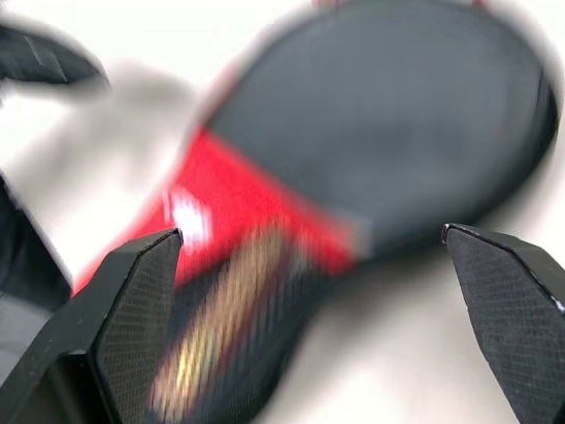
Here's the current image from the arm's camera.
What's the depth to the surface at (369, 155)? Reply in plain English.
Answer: From the viewpoint of this photo, the surface at (369, 155) is 7.4 inches away.
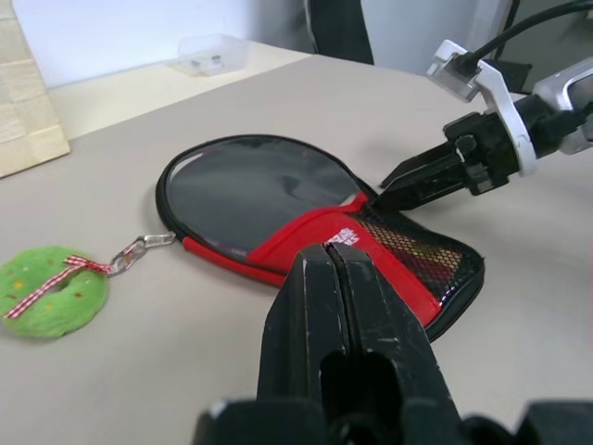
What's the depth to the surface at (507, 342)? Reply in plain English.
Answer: From the viewpoint of this photo, the surface at (507, 342) is 8.2 inches away.
